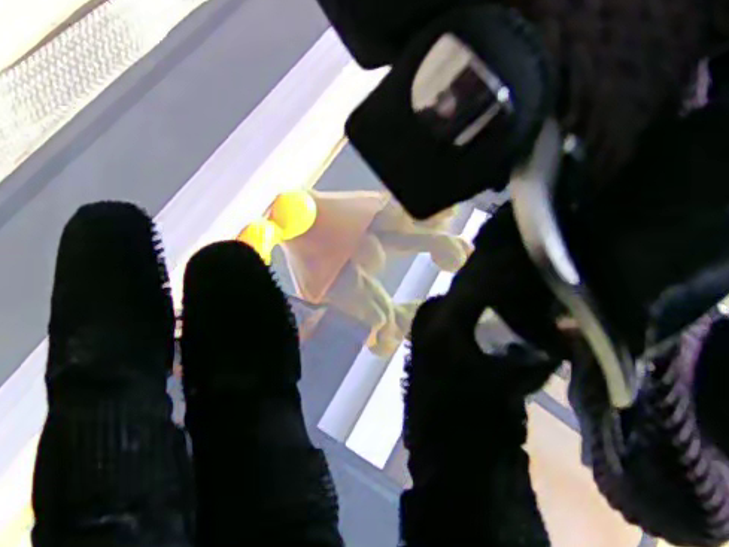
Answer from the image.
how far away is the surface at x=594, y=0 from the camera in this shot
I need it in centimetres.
10.0 cm.
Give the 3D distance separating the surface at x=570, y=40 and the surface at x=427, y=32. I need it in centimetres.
1.7 cm.
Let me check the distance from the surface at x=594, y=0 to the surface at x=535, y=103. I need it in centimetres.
1.5 cm.
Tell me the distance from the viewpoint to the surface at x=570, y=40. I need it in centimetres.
9.9 cm.
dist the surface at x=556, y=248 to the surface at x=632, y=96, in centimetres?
2.0 cm.
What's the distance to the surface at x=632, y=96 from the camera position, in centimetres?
10.1 cm.
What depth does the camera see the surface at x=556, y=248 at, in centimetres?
9.8 cm.
